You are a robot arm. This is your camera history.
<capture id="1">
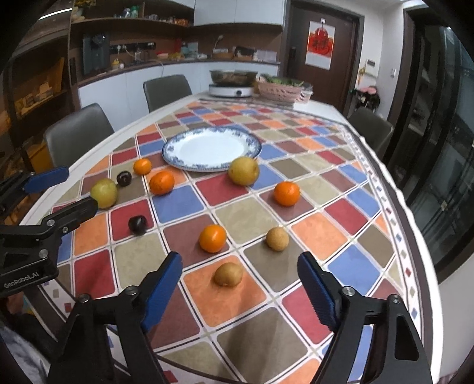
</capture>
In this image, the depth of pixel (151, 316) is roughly 61 millimetres.
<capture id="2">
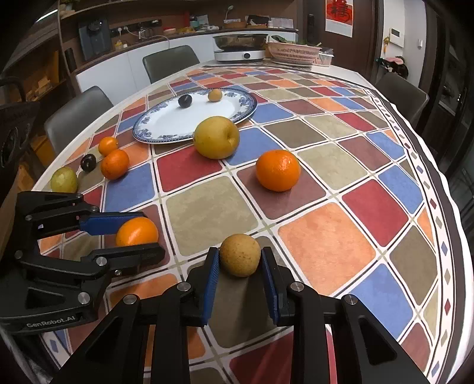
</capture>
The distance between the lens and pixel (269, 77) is 432 millimetres.
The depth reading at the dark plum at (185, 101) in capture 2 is 295 millimetres.
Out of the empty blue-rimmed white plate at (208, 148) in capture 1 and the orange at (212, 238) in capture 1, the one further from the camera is the empty blue-rimmed white plate.
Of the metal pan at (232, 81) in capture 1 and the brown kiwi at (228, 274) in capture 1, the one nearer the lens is the brown kiwi.
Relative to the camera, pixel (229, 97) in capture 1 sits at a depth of 824 millimetres.
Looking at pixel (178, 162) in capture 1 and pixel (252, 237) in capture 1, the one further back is pixel (178, 162) in capture 1.
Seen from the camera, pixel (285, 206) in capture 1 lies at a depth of 273 millimetres.
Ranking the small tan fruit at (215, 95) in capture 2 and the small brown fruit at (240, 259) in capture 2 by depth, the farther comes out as the small tan fruit.
